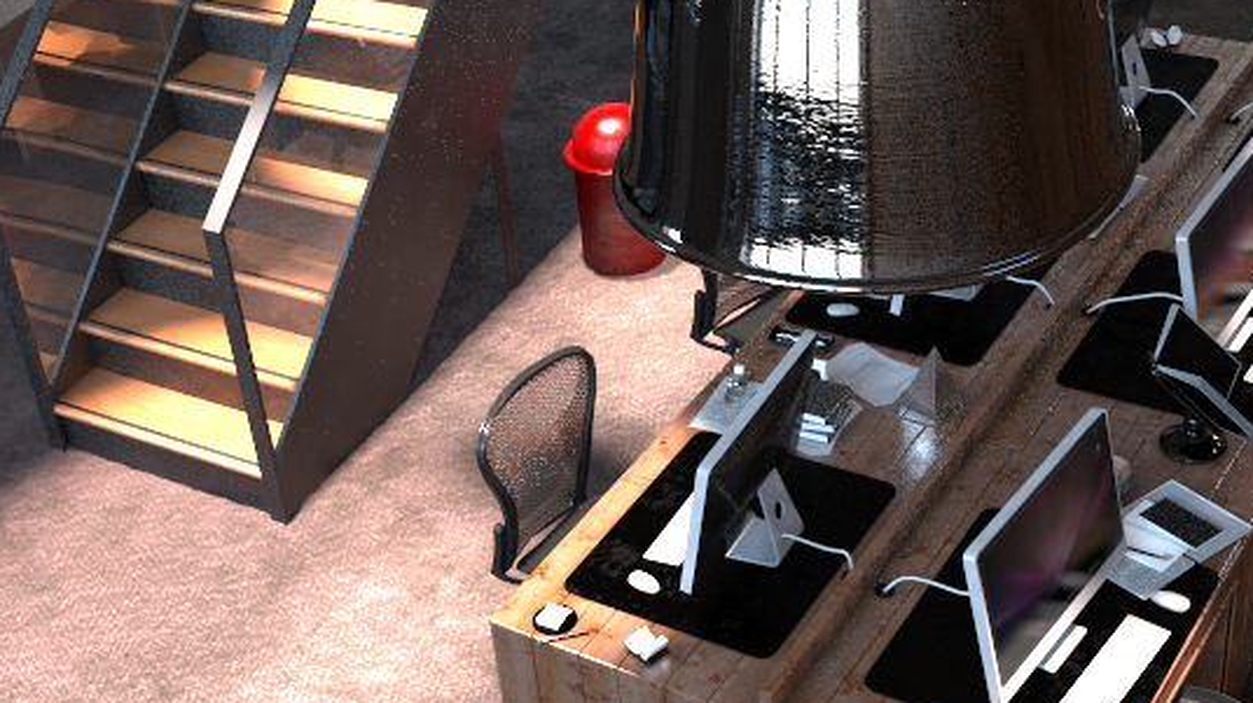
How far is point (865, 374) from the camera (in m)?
6.70
